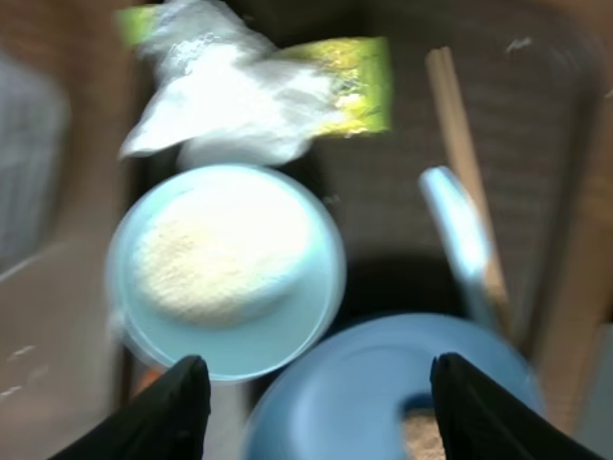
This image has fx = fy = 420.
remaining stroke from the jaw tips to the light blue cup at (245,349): 121 millimeters
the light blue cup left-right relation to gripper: left
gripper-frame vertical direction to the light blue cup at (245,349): down
